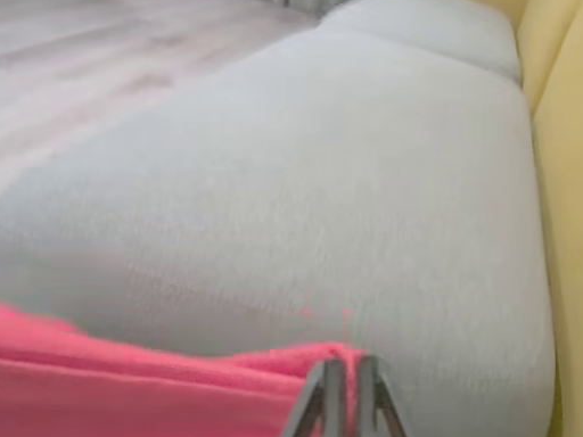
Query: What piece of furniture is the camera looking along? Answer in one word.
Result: Sofa
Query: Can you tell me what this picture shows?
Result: A gripper holds a piece of bright pink fabric over a pale grey seat with a yellow back, with a light wood-look floor beside it.
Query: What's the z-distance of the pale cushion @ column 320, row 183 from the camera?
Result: 600 millimeters
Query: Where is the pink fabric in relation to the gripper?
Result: The pink fabric is held between the gripper's jaws.
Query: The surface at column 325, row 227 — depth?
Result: 534 millimeters
